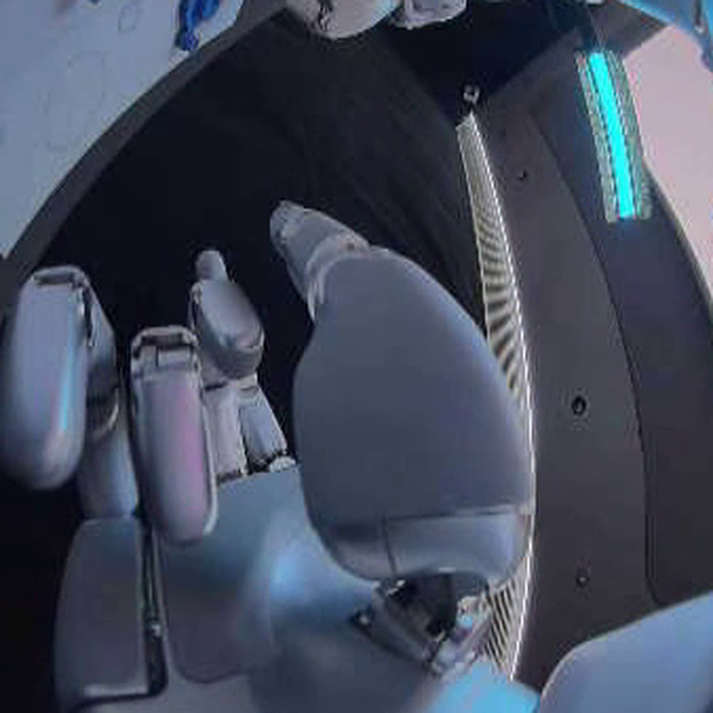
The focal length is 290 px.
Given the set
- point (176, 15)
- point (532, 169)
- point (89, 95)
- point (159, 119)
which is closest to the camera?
point (89, 95)

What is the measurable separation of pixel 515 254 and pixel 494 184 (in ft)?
2.271

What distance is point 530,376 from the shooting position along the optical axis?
170.5cm

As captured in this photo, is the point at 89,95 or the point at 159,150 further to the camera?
the point at 159,150

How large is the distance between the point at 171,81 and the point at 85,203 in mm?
183

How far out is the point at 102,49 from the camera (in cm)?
8.6

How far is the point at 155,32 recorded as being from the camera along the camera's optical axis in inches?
4.99

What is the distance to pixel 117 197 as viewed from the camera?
0.675ft

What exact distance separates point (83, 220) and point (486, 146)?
3244 mm

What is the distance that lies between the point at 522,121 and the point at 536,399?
2166mm

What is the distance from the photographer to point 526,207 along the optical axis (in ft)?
6.647

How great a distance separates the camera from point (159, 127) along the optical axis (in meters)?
0.240

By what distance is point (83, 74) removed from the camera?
84 mm

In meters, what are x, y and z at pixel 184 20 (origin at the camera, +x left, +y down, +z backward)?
(0.144, -0.243, -0.145)

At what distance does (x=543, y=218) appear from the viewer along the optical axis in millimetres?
1895

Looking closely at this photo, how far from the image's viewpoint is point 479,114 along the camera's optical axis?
263.5 centimetres

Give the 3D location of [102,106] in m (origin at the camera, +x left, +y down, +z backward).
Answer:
(0.195, -0.155, -0.123)

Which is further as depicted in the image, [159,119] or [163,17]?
[159,119]

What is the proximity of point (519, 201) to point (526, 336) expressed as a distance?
3.205ft

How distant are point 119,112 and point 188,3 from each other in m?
0.105

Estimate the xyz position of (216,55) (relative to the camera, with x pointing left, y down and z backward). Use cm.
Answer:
(21.3, -39.4, -31.1)

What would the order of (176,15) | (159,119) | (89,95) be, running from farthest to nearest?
(159,119)
(176,15)
(89,95)

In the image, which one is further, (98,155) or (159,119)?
(159,119)
